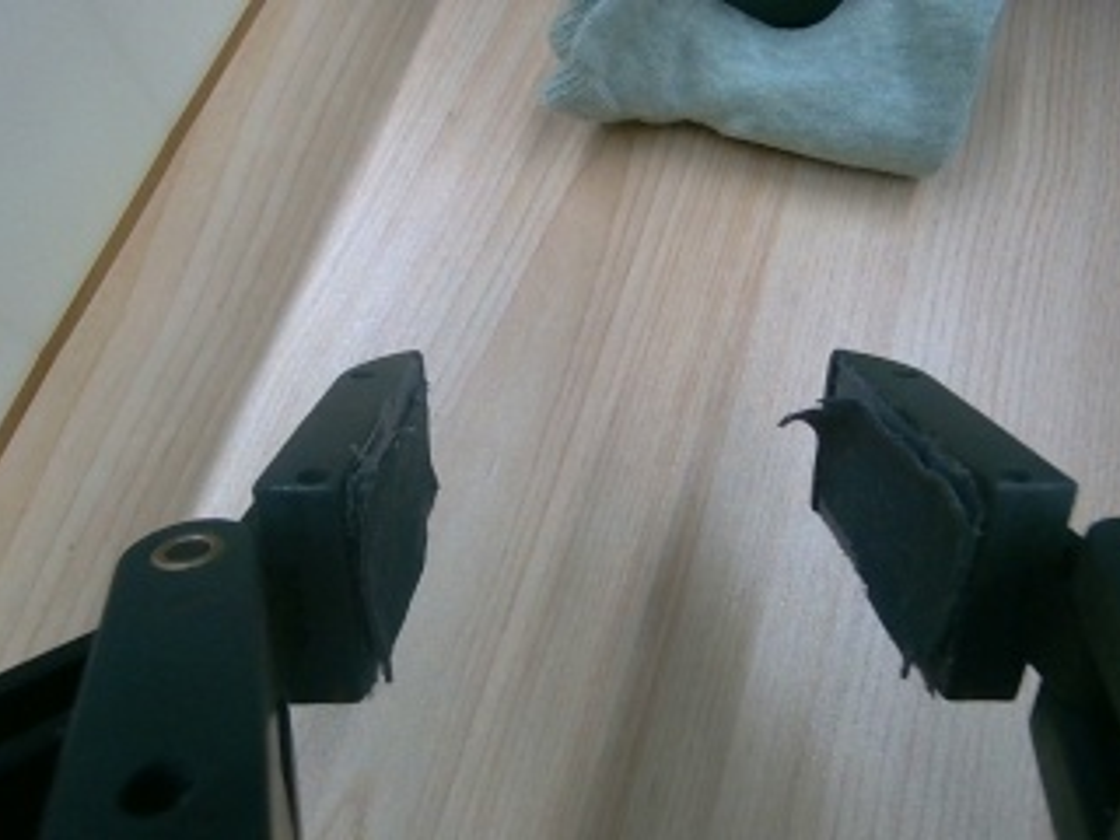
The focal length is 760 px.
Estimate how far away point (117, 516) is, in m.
0.144
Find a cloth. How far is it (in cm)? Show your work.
Position in the image: (845, 92)
Edge pixels: (547, 89), (974, 89)
Apparent size = 974 − 547 = 427 px
Actual size ≈ 9.0 cm
Depth = focal length × actual size / apparent size = 760 × 9.0 / 427 = 16.0 cm
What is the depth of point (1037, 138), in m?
0.164
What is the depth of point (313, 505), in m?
0.074
